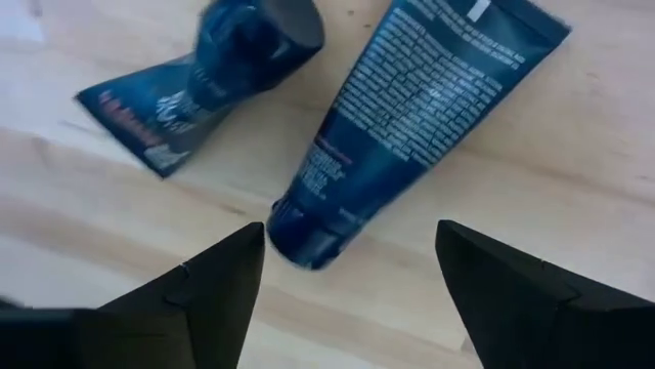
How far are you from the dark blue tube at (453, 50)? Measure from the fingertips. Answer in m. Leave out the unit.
0.063
